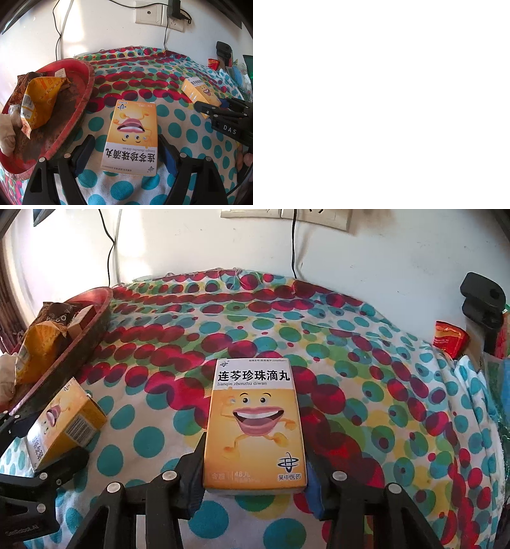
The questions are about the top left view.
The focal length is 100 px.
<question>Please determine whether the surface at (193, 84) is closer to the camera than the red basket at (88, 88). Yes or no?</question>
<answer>no</answer>
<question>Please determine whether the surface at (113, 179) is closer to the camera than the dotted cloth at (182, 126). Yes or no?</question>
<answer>yes</answer>
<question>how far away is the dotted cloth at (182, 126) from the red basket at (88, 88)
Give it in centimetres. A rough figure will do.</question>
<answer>About 15 centimetres.</answer>
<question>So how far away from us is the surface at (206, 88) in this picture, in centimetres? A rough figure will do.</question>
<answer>The surface at (206, 88) sits about 14 centimetres away.</answer>
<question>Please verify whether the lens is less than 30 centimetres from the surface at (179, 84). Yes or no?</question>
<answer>yes</answer>
